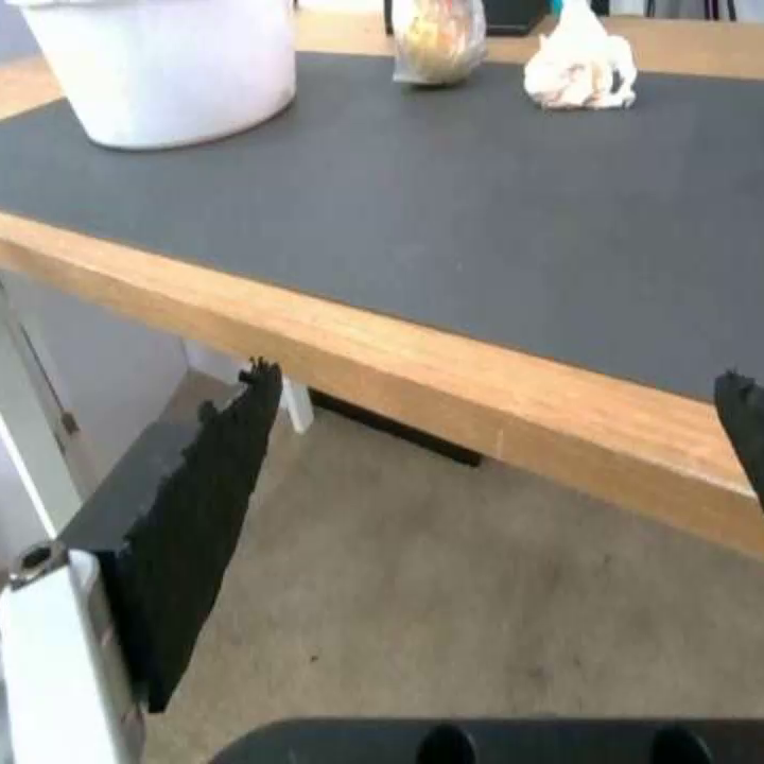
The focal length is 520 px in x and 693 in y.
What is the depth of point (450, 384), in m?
0.223
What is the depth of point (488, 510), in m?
1.101
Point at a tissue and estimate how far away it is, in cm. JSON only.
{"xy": [578, 69], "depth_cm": 44.0}
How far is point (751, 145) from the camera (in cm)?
37.4
